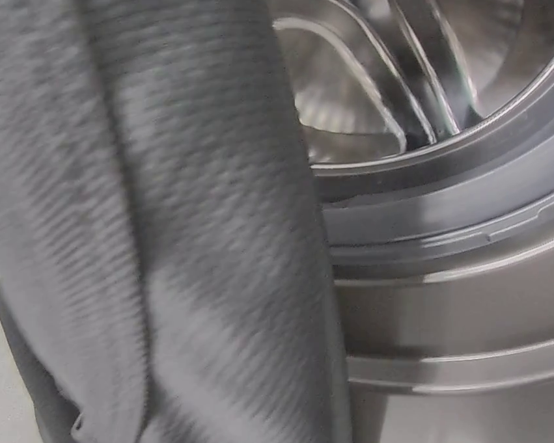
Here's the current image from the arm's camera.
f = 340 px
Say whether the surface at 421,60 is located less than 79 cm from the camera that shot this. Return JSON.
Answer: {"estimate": true}
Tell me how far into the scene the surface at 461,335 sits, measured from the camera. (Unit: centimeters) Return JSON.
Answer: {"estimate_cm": 14}
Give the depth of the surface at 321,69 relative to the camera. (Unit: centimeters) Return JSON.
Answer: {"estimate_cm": 40}
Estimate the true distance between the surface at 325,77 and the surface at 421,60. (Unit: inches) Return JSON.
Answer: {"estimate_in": 4}
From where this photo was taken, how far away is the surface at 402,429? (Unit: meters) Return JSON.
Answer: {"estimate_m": 0.17}
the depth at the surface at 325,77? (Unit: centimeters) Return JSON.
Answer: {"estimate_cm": 40}
